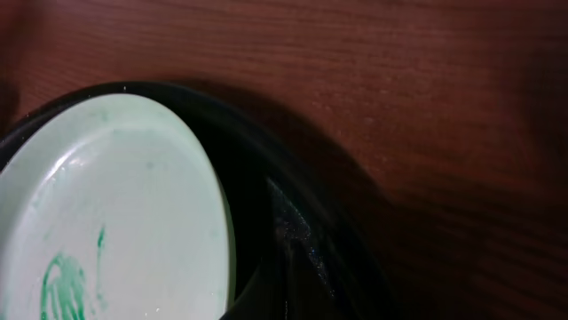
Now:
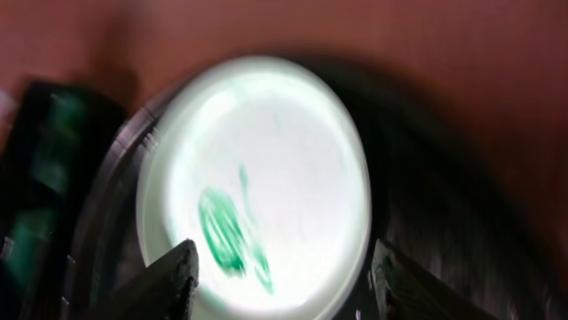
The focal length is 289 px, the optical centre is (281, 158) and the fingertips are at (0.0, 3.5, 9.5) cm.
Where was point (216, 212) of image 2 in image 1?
[61, 287]
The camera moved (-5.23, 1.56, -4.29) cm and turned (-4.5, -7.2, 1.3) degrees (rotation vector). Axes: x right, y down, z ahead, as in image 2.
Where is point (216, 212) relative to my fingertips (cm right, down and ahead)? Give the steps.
Match in image 1: (61, 287)
Lens distortion: small
Without the rotation = (61, 287) rotated by (4.5, 7.2, -1.3) degrees = (121, 256)
Parallax in x = 121 - 216 = -95 px
Pixels from centre = 121 - 281 = -160 px
Depth = (focal length · move right - pixels from centre · move ahead) / parallax = (289 · (-5.23) - (-160) · (-4.29)) / (-95) = (-1511.47 - 686.4) / (-95) = -2197.87 / (-95) = 23.1 cm
Right of the camera = (x - centre x) · depth / focal length = (216 - 281) · 23.1 / 289 = -5.2 cm
Down from the camera = (y - centre y) · depth / focal length = (212 - 158) · 23.1 / 289 = 4.3 cm
Offset = (right, down, depth) - fingertips = (-5.2, 4.3, 23.1) - (0.0, 3.5, 9.5) = (-5.2, 0.8, 13.6) cm
Is that point where the fingertips would close? no
